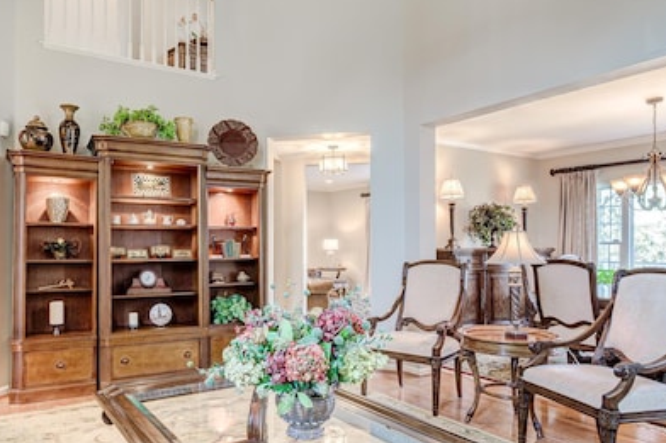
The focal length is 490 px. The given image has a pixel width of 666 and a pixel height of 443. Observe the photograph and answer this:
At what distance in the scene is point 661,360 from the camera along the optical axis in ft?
8.56

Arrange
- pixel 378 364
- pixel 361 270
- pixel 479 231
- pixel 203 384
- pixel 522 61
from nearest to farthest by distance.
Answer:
pixel 378 364, pixel 203 384, pixel 522 61, pixel 479 231, pixel 361 270

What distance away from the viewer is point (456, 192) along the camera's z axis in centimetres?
676

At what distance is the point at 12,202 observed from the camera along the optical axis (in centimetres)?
376

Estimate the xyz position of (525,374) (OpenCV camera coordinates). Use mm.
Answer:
(1082, 876, 2905)

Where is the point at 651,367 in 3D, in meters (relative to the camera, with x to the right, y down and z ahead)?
(1.55, 0.73, 2.58)

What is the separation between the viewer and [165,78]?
4.61 metres

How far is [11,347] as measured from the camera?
3571mm

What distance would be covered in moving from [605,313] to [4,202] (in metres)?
4.36

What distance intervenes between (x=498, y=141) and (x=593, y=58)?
399cm

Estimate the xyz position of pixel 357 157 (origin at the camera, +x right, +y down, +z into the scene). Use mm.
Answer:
(282, -799, 6301)

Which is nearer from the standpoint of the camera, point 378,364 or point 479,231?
point 378,364

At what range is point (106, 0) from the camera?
467 cm

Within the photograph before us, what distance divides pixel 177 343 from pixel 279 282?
1690 millimetres

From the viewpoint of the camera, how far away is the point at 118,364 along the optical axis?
12.7ft

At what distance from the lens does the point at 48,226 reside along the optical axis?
394cm

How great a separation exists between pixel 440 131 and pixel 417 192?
90.6 inches

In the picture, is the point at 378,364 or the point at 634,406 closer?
the point at 378,364

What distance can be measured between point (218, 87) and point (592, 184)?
5.94m

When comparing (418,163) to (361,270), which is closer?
(418,163)

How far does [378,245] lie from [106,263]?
2.50m

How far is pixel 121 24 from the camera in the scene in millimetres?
4989

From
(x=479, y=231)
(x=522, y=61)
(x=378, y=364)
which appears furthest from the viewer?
(x=479, y=231)
